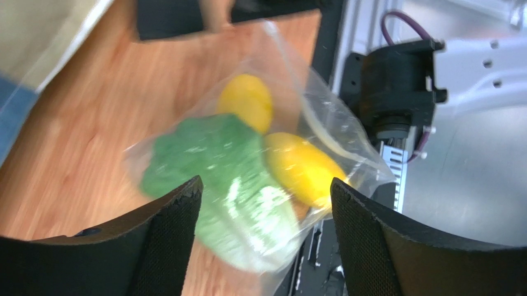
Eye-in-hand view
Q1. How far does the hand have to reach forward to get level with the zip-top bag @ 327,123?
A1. 7.4 inches or so.

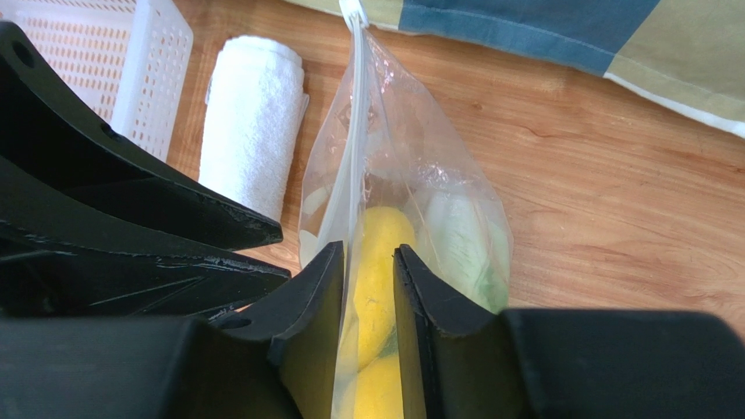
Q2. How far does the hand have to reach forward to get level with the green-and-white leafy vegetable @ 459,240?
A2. 2.9 inches or so.

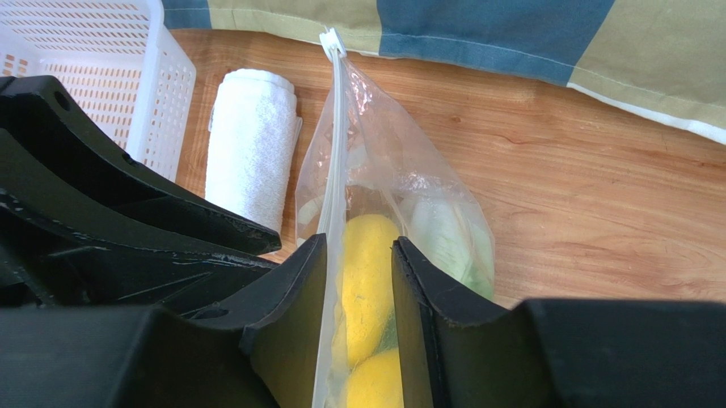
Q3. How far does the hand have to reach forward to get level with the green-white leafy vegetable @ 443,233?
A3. 3.1 inches or so.

